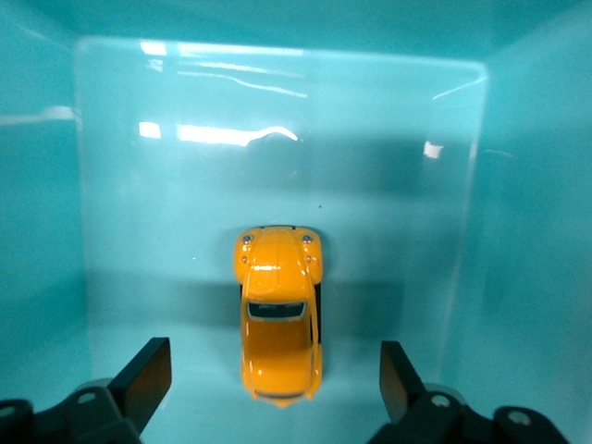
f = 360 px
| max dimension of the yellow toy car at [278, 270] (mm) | 94 |
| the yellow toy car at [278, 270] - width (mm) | 40 |
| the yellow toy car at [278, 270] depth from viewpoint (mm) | 176 |
